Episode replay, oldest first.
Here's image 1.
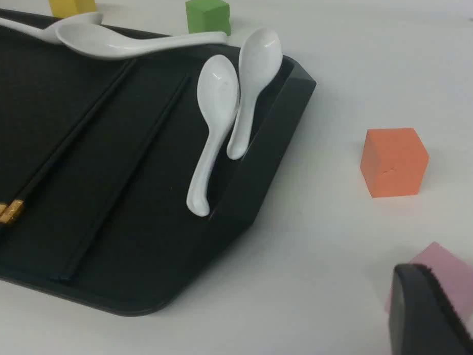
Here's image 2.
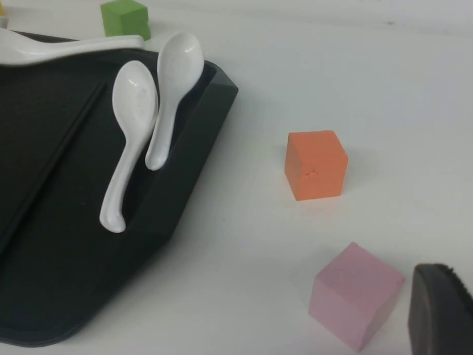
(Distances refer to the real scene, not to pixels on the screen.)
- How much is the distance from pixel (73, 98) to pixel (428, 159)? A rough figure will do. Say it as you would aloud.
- twenty-nine centimetres
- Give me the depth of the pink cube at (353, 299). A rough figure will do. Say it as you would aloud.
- twenty-one centimetres
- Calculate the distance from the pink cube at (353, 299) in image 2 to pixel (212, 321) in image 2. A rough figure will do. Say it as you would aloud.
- eight centimetres
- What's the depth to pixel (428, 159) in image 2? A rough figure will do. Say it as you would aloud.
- thirty-five centimetres
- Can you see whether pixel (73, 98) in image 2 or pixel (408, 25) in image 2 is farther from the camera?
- pixel (408, 25) in image 2
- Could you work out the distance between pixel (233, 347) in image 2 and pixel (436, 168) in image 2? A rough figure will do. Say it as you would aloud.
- twenty-one centimetres
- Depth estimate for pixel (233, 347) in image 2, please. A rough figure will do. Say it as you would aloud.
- twenty-three centimetres
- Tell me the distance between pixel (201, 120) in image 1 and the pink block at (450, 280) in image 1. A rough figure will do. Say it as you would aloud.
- twenty-two centimetres
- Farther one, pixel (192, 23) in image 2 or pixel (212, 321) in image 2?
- pixel (192, 23) in image 2
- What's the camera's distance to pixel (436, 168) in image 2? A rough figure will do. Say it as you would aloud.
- thirty-four centimetres
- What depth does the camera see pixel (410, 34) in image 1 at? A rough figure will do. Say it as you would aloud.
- fifty centimetres
